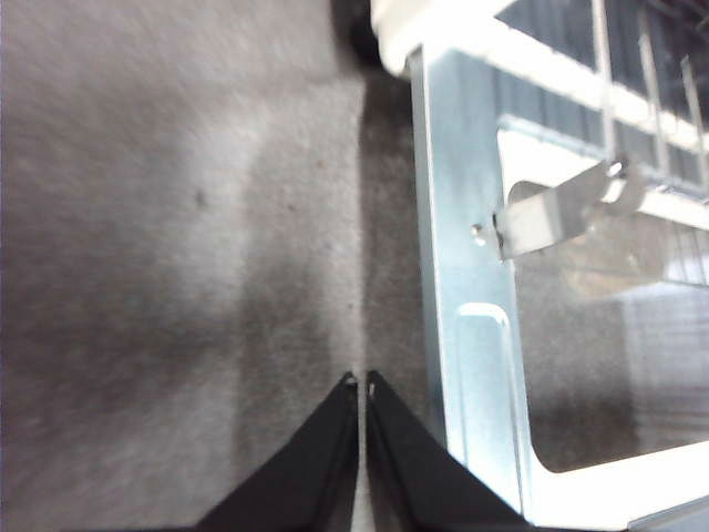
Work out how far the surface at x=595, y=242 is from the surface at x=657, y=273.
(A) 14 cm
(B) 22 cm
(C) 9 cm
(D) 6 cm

(D) 6 cm

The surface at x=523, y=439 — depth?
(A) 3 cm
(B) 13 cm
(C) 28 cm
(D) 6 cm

(B) 13 cm

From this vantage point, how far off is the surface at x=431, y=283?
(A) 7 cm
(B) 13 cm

(B) 13 cm

